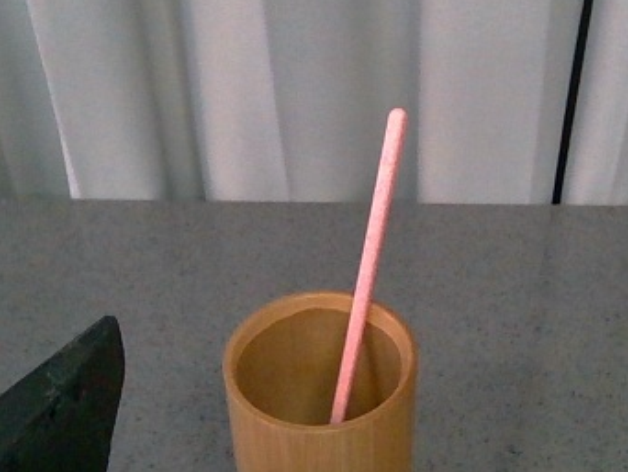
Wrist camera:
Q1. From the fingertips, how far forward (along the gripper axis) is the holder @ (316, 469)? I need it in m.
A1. 0.112m.

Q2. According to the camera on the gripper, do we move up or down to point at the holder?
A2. Down.

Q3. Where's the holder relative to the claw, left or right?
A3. Left.

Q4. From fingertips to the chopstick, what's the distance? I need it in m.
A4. 0.224m.

